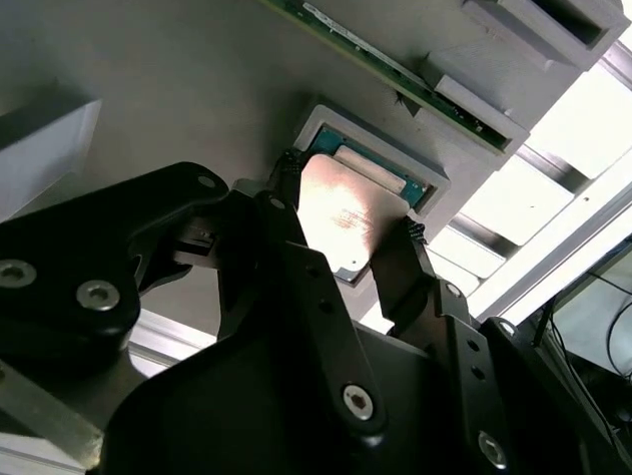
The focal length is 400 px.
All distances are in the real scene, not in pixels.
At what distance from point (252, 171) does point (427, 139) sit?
0.222ft

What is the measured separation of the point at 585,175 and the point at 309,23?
0.132 metres

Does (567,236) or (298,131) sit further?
(567,236)

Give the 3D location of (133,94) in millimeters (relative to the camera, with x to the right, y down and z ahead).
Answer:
(-65, -51, 140)

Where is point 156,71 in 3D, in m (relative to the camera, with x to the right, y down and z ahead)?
(-0.055, -0.057, 0.136)

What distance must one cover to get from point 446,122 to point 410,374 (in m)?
0.076

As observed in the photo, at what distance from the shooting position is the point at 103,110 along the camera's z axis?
14.4 centimetres

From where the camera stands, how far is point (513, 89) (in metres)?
0.136

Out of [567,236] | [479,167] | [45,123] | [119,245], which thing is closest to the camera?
[119,245]

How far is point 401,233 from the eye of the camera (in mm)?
146

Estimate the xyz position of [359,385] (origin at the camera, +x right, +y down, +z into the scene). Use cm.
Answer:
(0.7, 2.4, 6.6)

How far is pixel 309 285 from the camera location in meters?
0.083

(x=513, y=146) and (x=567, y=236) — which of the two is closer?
(x=513, y=146)

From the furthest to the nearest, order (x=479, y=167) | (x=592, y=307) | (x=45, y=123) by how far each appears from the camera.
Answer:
(x=592, y=307), (x=479, y=167), (x=45, y=123)

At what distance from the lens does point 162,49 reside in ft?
0.433

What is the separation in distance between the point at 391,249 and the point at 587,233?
3.92 inches

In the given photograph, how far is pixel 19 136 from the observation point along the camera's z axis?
110 mm

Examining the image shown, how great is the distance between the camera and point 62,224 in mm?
73

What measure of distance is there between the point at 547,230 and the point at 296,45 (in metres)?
0.135

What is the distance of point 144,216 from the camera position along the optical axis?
0.280 ft

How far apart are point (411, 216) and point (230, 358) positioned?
0.109m

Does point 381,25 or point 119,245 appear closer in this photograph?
point 119,245

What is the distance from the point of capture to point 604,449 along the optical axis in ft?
0.264
